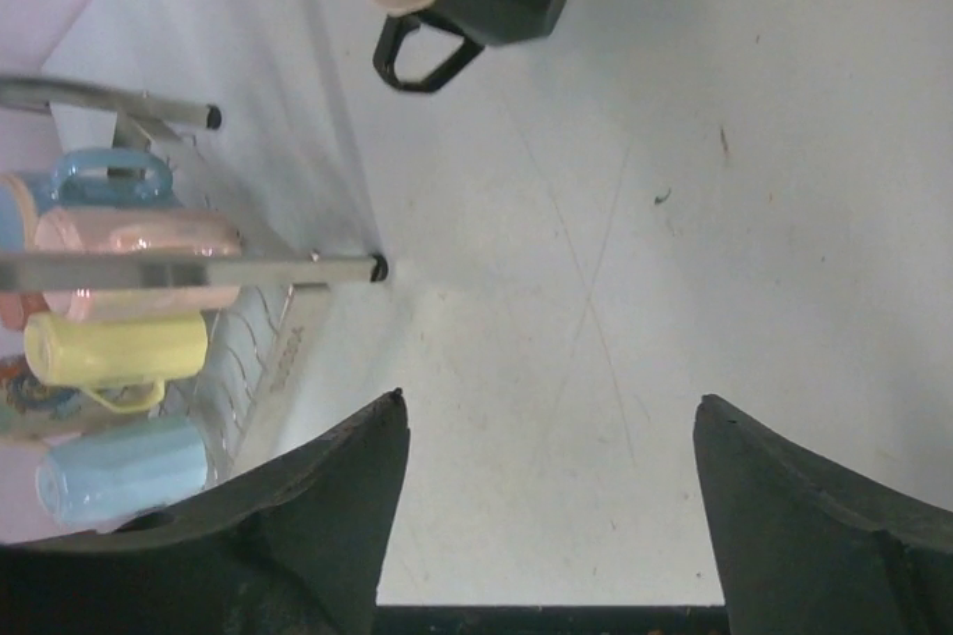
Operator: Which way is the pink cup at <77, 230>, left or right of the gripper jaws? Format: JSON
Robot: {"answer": "left"}
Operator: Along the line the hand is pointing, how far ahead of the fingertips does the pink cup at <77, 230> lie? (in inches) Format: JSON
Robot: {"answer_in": 9.2}
